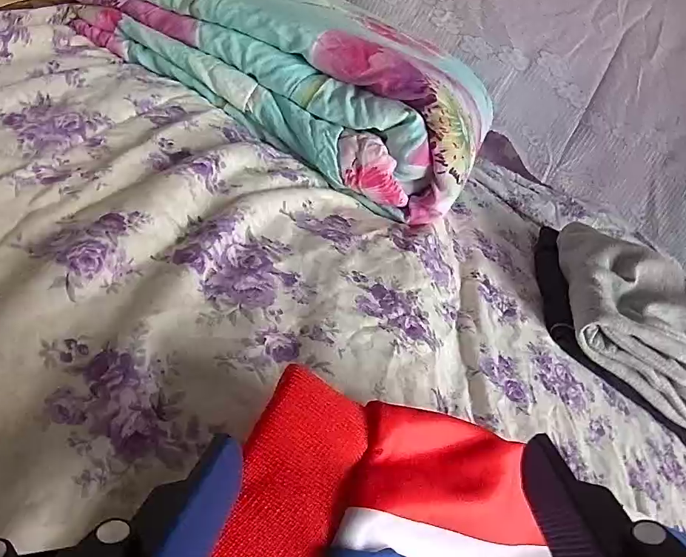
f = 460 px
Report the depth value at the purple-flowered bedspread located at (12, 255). Around 5.9in
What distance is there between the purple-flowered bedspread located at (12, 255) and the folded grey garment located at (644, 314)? Around 19.8in
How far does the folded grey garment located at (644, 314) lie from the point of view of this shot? Around 15.2in
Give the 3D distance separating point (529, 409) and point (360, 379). Around 5.8in
